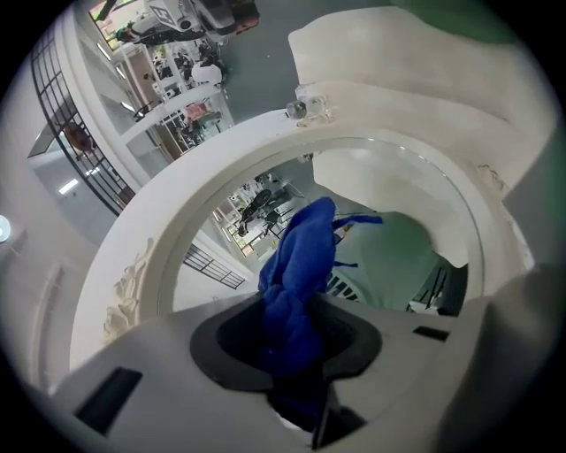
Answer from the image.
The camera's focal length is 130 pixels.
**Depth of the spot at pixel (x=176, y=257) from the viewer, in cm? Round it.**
19 centimetres

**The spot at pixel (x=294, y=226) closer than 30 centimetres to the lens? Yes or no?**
yes

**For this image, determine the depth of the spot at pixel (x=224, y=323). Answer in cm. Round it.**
6 centimetres

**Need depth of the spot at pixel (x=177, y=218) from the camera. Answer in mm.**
212 millimetres

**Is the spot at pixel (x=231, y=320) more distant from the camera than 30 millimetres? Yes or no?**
yes

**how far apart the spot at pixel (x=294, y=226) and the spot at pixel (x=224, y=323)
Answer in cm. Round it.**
9 centimetres

